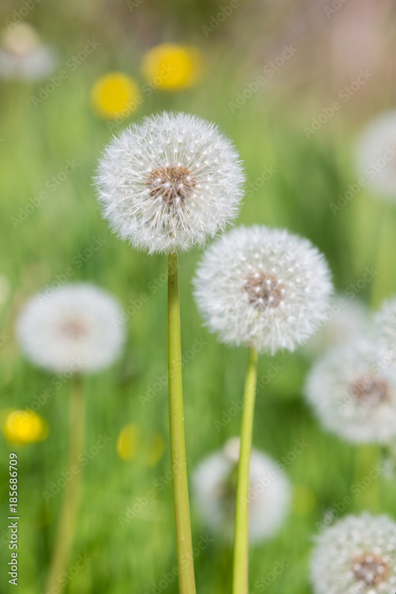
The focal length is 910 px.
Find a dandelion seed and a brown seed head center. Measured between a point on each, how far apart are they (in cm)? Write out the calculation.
Dandelion seed: at (170, 182), depth ≈ 27.3 cm
Brown seed head center: at (171, 184), depth ≈ 27.2 cm
Offset in the image plane ≈ 0.1 cm
Depth offset = 27.3 − 27.2 = 0.1 cm
Straight-line distance = √(offset in the image plane² + depth offset²) = √(0.1² + 0.1²) = 0.1 cm
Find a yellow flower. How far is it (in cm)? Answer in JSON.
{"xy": [173, 66], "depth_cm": 68.1}
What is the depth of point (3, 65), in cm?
67.5
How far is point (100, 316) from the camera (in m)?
0.441
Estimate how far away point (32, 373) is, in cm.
46.9
